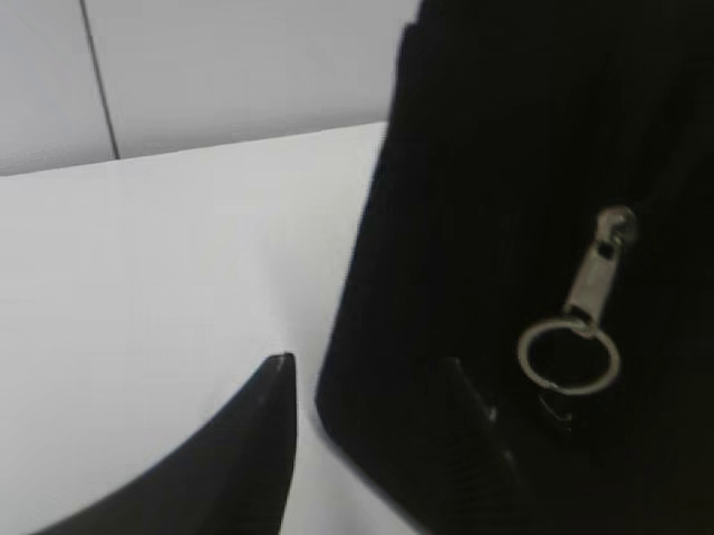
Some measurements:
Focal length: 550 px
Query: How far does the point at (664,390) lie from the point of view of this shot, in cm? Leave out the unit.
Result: 13.3
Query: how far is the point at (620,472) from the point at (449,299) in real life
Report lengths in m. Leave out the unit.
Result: 0.064
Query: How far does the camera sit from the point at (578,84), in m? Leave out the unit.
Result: 0.121
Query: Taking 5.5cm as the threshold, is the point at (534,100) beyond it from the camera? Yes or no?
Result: Yes.
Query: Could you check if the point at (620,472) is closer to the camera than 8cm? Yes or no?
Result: No.
